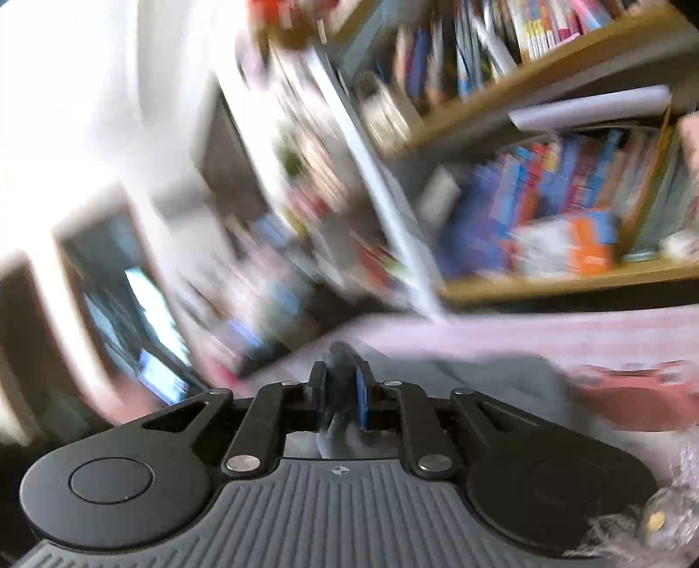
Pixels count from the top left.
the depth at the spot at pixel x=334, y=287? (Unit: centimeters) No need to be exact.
Approximately 81 centimeters

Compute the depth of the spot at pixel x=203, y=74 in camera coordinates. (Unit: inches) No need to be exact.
Approximately 67 inches

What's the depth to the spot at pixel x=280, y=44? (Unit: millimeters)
Approximately 522 millimeters

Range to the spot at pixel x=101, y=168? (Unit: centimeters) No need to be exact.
Approximately 219 centimeters

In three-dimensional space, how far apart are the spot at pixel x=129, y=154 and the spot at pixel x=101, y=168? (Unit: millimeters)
Approximately 298 millimeters

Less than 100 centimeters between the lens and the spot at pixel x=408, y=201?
Yes

